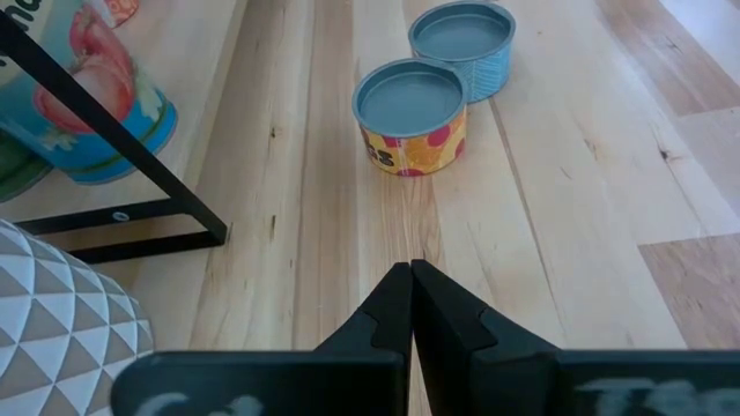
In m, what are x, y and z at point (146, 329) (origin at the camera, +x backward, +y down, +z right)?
(-0.186, 0.059, -0.114)

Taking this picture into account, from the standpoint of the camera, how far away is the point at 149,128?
193 millimetres

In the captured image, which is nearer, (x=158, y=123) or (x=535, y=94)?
(x=158, y=123)

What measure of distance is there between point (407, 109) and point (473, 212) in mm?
69

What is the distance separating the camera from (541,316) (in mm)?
163

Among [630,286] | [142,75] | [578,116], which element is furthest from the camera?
[578,116]

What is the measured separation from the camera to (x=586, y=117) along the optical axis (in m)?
0.219

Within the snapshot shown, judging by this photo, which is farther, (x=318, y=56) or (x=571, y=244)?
(x=318, y=56)

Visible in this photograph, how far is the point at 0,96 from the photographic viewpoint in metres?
0.148

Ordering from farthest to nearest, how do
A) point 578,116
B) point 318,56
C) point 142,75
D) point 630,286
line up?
point 318,56 → point 578,116 → point 142,75 → point 630,286

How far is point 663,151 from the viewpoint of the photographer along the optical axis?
0.197 meters

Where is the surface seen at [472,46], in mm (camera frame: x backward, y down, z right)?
(-233, -103, 62)

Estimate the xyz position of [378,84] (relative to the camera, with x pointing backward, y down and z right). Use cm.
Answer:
(-22.3, -7.6, 0.3)

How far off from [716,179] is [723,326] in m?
0.076

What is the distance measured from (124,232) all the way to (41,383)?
4.33 inches

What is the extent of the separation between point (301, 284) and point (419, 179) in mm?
88

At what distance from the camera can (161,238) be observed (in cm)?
21.9

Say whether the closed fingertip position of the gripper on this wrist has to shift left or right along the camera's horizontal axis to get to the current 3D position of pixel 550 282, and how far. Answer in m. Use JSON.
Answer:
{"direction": "right", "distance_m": 0.071}

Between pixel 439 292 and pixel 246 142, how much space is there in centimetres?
21.8

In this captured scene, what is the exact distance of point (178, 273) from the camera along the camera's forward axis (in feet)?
0.695

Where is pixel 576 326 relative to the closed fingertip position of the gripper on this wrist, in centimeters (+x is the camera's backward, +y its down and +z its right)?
(-4.9, 3.0, 7.6)

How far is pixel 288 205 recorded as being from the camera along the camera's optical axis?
0.225 m

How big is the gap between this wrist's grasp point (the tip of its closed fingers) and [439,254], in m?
0.082

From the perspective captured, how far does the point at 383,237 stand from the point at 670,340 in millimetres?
131

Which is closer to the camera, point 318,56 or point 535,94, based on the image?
point 535,94

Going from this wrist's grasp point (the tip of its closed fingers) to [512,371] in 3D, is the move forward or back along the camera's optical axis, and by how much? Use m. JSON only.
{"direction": "back", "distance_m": 0.065}

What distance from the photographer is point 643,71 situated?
0.756 feet
